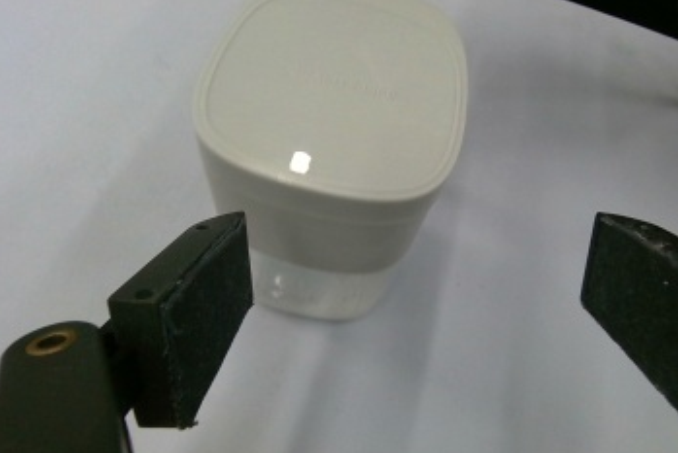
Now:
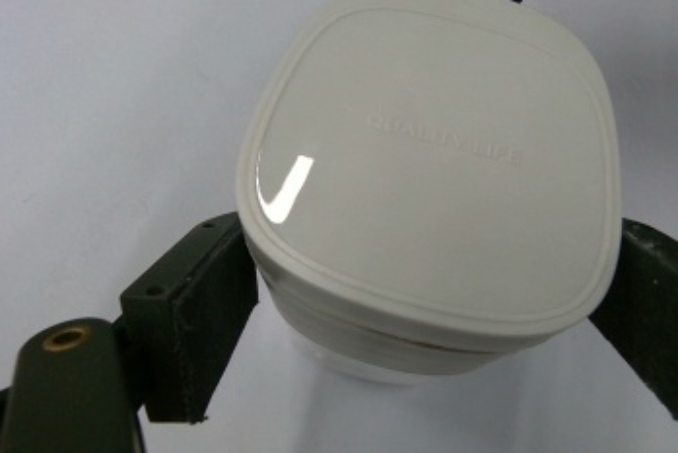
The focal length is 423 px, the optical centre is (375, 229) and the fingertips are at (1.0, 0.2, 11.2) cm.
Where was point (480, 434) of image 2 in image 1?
[406, 363]
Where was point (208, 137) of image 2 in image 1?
[166, 114]
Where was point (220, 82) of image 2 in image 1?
[178, 69]
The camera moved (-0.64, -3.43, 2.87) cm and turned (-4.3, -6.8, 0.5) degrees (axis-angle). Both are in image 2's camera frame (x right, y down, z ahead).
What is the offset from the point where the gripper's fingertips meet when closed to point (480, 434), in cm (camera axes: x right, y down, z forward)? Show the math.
Match in image 1: (406, 363)
Lens distortion: small
Corrected for the turn = (406, 363) rotated by (4.3, 6.8, -0.5) degrees = (457, 330)
Parallax in y = 330 − 434 = -104 px
Pixels from centre = 330 − 229 = 101 px
Depth = (focal length × move down − pixels from centre × move ahead) ÷ parallax = (423 × (-3.43) − 101 × 2.87) ÷ (-104) = (-1450.89 − 289.87) ÷ (-104) = -1740.76 ÷ (-104) = 16.7 cm
Right of the camera = (x − centre x) × depth ÷ focal length = (480 − 375) × 16.7 ÷ 423 = 4.1 cm
Down from the camera = (y − centre y) × depth ÷ focal length = (434 − 229) × 16.7 ÷ 423 = 8.1 cm
From the fingertips = (right, down, depth) − fingertips = (4.1, 8.1, 16.7) − (1.0, 0.2, 11.2) = (3.1, 7.9, 5.5) cm
Between the fingers? no
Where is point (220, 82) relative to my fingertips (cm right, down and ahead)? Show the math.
Match in image 1: (178, 69)
Lens distortion: small
Corrected for the turn = (178, 69) rotated by (4.3, 6.8, -0.5) degrees = (230, 42)
Parallax in y = 42 − 82 = -40 px
Pixels from centre = 42 − 229 = -187 px
Depth = (focal length × move down − pixels from centre × move ahead) ÷ parallax = (423 × (-3.43) − (-187) × 2.87) ÷ (-40) = (-1450.89 − (-536.69)) ÷ (-40) = -914.2 ÷ (-40) = 22.9 cm
Right of the camera = (x − centre x) × depth ÷ focal length = (220 − 375) × 22.9 ÷ 423 = -8.4 cm
Down from the camera = (y − centre y) × depth ÷ focal length = (82 − 229) × 22.9 ÷ 423 = -8.0 cm
From the fingertips = (right, down, depth) − fingertips = (-8.4, -8.0, 22.9) − (1.0, 0.2, 11.2) = (-9.4, -8.2, 11.7) cm
Between the fingers? no
